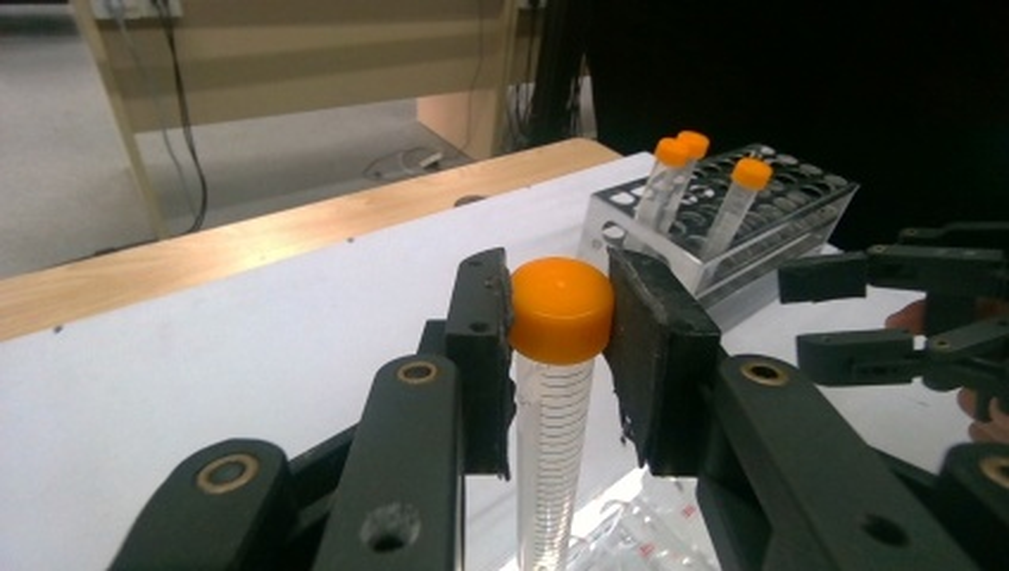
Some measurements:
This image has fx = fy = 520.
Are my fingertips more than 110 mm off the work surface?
Yep.
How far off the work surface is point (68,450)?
Approx. 0 mm.
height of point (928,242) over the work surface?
Approx. 138 mm.
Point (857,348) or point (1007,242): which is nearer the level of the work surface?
Point (857,348).
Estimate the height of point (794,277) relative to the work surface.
Approx. 105 mm.
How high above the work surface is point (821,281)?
Approx. 108 mm.
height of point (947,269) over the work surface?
Approx. 137 mm.
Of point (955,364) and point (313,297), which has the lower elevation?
Point (313,297).
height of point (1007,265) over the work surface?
Approx. 146 mm.
